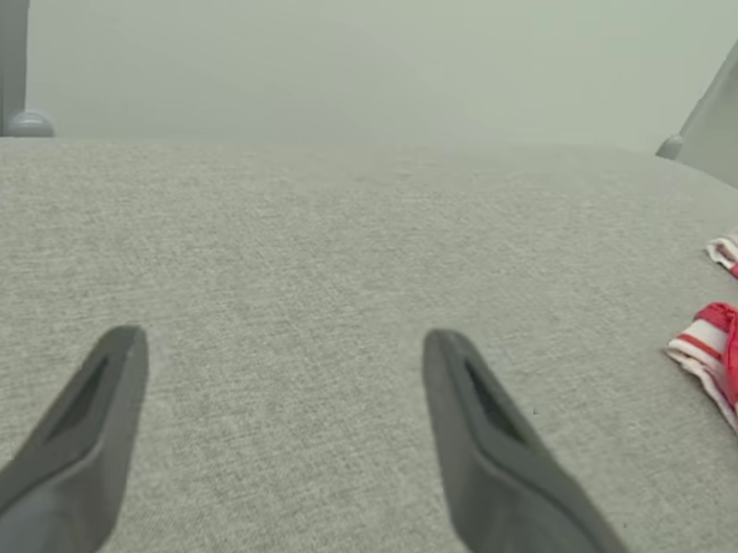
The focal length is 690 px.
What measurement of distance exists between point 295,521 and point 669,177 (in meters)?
0.459

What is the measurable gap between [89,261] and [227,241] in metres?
0.055

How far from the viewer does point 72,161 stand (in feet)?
0.950

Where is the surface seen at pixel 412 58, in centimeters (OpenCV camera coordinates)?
(4.3, -22.9, 74.8)

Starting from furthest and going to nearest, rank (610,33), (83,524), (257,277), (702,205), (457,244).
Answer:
1. (610,33)
2. (702,205)
3. (457,244)
4. (257,277)
5. (83,524)

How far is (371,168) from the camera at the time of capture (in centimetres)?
38.0

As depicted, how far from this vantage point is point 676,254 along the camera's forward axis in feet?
1.295

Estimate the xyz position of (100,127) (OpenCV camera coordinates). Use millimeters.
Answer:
(-242, -137, 601)

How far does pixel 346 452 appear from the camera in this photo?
7.44 inches

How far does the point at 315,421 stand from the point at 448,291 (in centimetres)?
10.2

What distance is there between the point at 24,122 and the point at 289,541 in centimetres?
51.7

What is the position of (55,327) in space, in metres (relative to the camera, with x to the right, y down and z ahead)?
(-0.091, 0.015, 0.189)

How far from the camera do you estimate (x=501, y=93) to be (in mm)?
856

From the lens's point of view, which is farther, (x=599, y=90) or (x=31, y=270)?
(x=599, y=90)

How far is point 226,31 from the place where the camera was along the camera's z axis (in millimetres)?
612

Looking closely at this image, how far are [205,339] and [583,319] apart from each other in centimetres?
16.4

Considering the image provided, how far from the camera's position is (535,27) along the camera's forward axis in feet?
2.678

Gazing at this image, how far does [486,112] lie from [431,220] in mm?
565

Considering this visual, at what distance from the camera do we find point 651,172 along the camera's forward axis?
53.0 centimetres

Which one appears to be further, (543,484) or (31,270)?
(31,270)

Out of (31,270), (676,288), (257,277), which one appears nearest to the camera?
(31,270)

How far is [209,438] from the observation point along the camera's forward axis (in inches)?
6.92
